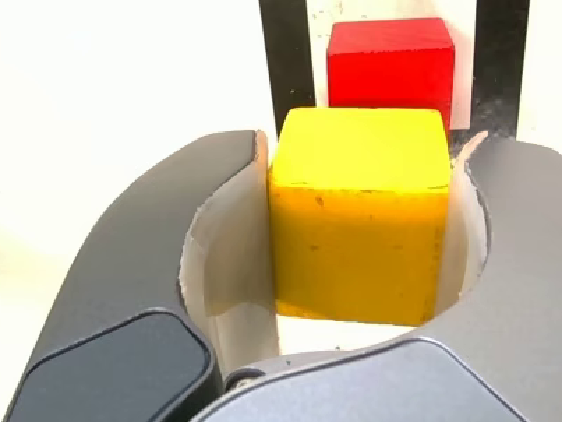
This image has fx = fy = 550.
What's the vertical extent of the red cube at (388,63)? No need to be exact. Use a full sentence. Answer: As it sits, the red cube at (388,63) is 5 centimetres tall.
